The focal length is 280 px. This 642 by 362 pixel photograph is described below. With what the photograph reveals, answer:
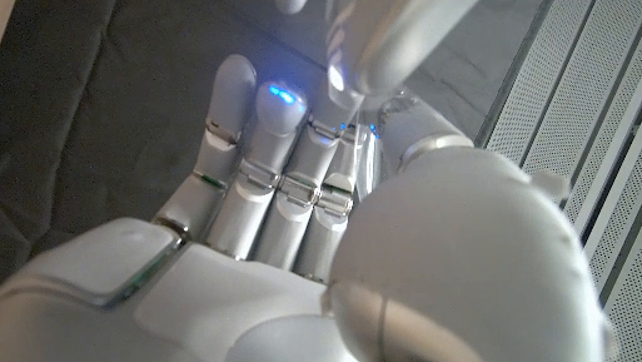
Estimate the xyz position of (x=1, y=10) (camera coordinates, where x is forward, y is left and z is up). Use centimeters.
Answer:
(29.7, 36.8, 18.1)

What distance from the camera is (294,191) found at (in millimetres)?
111

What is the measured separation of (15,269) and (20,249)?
0.096ft

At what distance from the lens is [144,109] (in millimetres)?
401

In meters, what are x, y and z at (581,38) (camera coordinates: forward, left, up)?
(1.277, -1.051, 0.532)

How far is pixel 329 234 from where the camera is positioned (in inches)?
4.59

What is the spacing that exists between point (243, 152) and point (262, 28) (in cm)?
42.6

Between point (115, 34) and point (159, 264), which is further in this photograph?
point (115, 34)

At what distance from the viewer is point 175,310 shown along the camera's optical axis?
5.7 cm

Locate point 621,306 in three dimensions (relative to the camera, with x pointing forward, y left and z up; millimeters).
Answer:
(914, -900, -354)

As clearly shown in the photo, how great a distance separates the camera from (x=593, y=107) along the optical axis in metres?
1.183

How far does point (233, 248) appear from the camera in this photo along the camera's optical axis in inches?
3.87

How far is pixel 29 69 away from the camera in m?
0.342

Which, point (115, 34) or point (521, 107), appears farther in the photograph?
point (521, 107)

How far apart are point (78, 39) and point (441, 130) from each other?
49.0cm

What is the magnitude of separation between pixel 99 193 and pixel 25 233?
10.6cm

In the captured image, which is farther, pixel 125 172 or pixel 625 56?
pixel 625 56

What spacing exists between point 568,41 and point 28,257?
5.854 ft

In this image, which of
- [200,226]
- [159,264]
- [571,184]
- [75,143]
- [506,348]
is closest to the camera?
[506,348]

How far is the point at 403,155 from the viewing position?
8.3 centimetres

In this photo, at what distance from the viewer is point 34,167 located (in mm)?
350

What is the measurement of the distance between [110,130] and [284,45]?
0.983ft

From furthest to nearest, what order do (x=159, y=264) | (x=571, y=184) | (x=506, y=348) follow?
(x=571, y=184)
(x=159, y=264)
(x=506, y=348)
